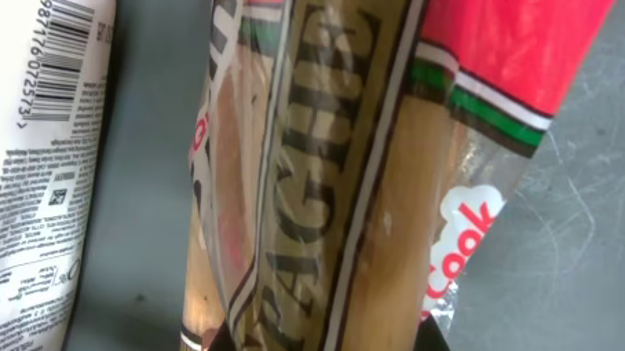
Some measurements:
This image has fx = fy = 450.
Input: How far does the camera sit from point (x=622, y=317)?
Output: 10.8 cm.
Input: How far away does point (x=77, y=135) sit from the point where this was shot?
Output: About 11.0 cm from the camera.
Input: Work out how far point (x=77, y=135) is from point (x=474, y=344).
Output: My estimate is 11.5 cm.
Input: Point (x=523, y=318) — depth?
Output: Estimated at 11.4 cm.
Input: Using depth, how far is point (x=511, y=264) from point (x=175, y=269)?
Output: Close to 9.3 cm.
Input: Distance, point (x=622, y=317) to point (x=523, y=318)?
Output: I get 2.3 cm.
